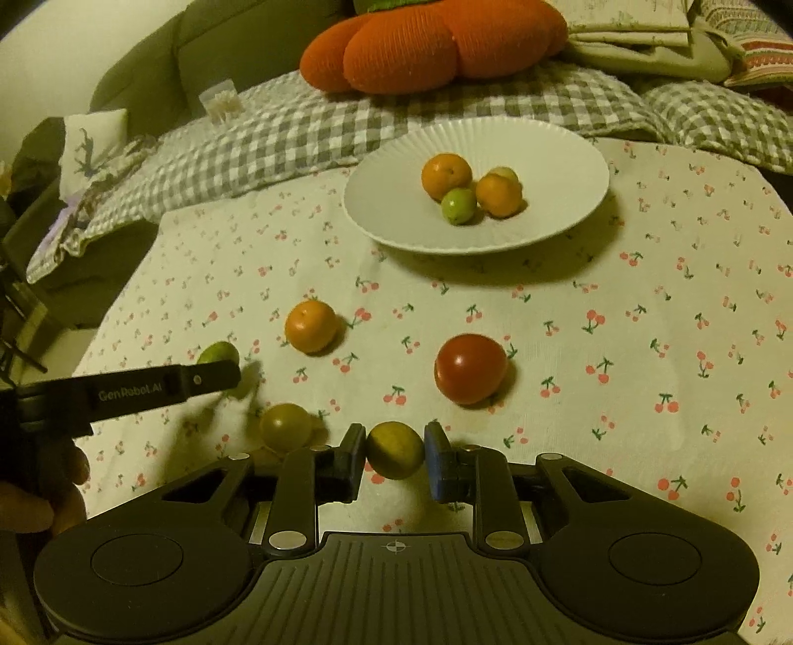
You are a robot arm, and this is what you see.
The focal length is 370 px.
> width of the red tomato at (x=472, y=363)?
1.4 inches
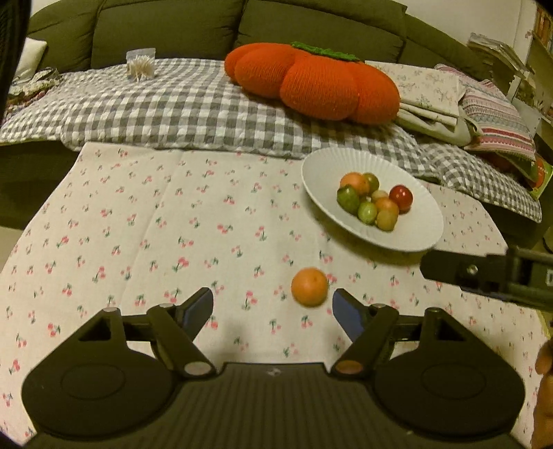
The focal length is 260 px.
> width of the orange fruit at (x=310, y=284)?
1.3 inches
